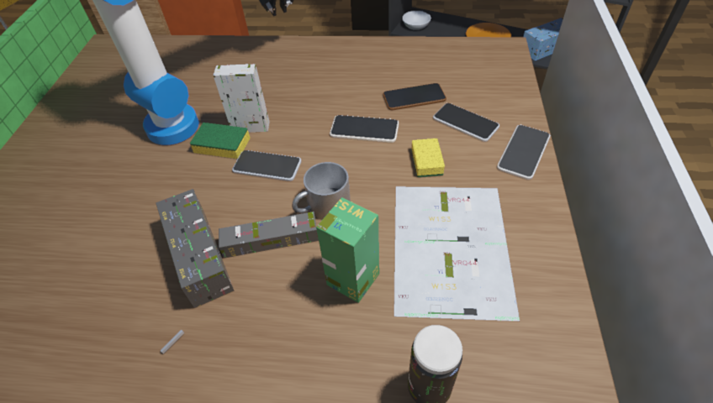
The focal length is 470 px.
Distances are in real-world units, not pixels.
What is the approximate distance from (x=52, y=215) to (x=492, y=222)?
909mm

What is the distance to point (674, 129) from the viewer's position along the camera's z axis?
7.561 ft

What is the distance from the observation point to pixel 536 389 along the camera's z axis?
2.370ft

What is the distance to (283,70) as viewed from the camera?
1.29 meters

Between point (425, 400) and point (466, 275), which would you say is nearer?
point (425, 400)

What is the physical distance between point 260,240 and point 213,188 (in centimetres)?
21.6

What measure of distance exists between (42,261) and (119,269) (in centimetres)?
16.3

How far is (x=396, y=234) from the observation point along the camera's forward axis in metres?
0.92

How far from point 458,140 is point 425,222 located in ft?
0.83

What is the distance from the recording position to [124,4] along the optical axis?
2.856ft

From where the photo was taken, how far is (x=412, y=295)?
0.83 m

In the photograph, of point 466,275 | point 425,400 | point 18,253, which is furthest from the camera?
point 18,253

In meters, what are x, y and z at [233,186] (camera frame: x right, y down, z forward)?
(-0.267, -0.032, 1.021)

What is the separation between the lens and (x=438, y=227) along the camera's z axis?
3.035ft

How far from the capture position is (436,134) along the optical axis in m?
1.10

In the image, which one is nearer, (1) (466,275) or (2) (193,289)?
(2) (193,289)

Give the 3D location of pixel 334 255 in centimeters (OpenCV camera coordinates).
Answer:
(-3.6, 8.6, 75.3)
